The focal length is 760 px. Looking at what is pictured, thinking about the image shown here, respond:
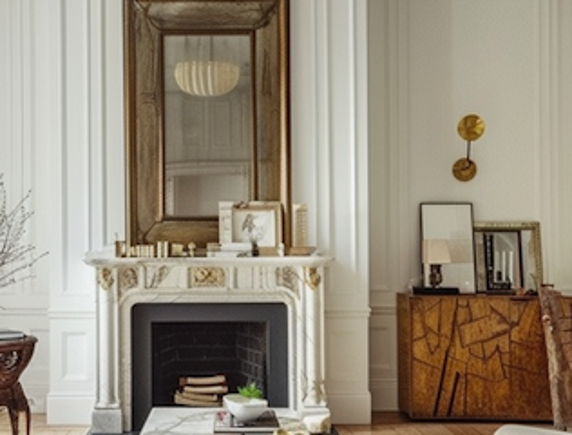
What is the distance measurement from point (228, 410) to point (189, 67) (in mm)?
2508

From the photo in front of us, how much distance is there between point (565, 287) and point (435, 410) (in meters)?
1.38

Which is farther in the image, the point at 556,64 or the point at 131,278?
the point at 556,64

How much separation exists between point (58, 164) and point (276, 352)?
6.23 ft

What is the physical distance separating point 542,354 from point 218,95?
108 inches

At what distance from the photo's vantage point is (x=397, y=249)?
556 cm

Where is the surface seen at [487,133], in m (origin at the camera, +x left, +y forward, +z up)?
(-1.42, 5.68, 0.59)

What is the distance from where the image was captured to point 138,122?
198 inches

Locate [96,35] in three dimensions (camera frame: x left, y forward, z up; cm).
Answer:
(127, 507, 121)

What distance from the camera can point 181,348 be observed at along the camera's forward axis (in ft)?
16.7

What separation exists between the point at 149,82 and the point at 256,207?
3.59ft

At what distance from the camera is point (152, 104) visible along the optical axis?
5045 millimetres

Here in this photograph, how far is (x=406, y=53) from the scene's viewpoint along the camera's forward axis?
222 inches

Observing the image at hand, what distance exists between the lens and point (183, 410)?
143 inches

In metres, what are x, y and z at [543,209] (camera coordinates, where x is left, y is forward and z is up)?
(-1.82, 5.67, 0.05)

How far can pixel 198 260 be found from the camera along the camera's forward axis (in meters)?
4.77

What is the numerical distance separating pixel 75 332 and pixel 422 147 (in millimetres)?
2773

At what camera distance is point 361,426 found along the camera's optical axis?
497 cm

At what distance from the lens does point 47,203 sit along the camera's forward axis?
538cm
